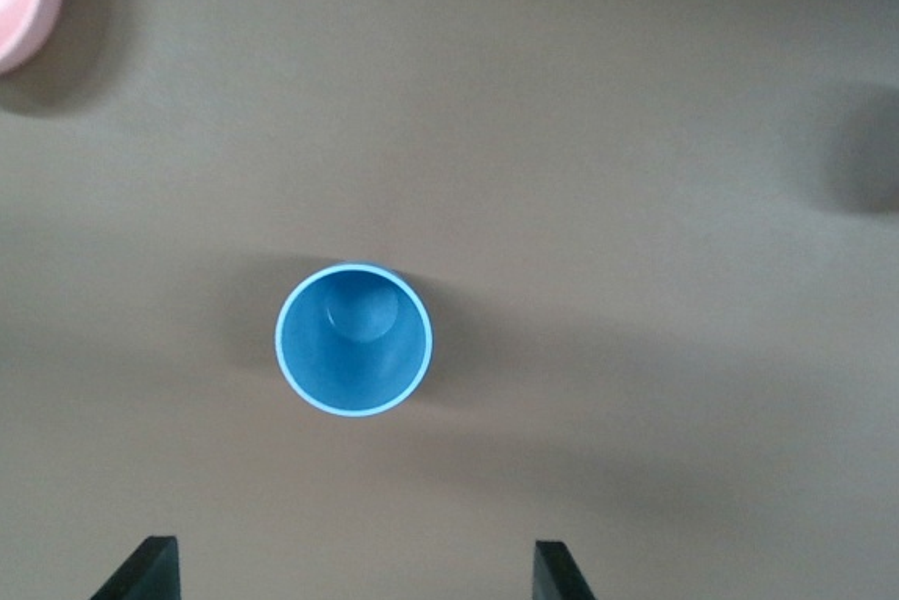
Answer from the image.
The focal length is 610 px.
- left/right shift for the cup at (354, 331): 1.9 centimeters left
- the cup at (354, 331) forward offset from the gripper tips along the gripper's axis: 25.5 centimeters
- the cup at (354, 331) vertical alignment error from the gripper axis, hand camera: 3.3 centimeters up
